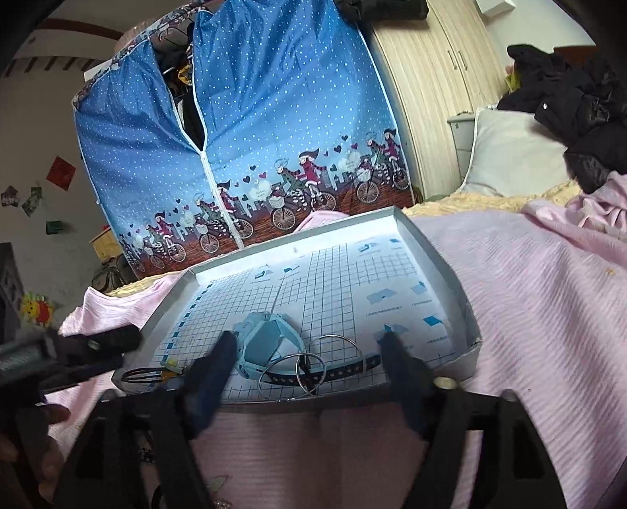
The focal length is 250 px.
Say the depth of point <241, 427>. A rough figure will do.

About 0.14 meters

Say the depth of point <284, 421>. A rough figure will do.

About 0.14 meters

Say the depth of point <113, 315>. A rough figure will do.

About 0.39 meters

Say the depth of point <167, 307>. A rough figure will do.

About 0.32 meters

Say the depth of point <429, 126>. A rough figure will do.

About 0.86 meters

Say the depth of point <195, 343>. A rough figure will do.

About 0.24 meters

